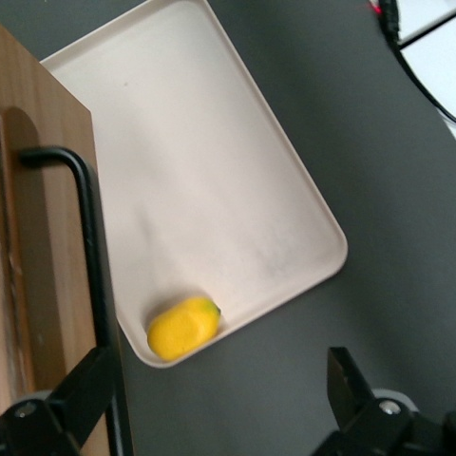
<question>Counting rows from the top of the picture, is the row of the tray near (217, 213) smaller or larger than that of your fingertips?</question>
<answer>smaller</answer>
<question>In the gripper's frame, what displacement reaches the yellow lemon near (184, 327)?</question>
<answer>left by 47 millimetres, down by 76 millimetres and forward by 213 millimetres</answer>
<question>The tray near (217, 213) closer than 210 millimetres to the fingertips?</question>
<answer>no</answer>
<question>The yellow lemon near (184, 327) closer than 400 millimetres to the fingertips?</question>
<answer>yes</answer>
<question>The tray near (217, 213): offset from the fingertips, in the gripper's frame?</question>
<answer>left by 17 millimetres, up by 36 millimetres and forward by 275 millimetres</answer>
